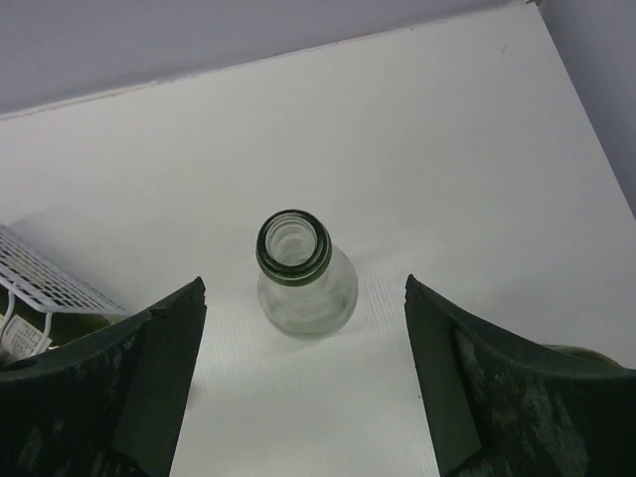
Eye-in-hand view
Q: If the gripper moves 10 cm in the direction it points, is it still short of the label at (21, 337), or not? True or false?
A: false
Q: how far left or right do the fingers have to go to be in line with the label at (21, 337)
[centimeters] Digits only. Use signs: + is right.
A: -27.5
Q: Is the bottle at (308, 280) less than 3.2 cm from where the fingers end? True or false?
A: true
